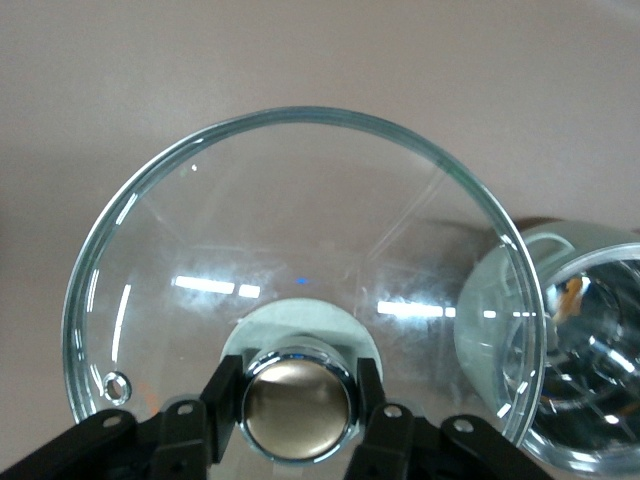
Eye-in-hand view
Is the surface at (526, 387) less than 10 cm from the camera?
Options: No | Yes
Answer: No
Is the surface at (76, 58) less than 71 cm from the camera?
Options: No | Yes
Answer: Yes
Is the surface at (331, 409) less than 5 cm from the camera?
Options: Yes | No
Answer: No
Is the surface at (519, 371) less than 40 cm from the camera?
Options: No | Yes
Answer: Yes
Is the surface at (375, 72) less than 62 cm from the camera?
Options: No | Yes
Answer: Yes
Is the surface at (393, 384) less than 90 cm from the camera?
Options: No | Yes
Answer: Yes
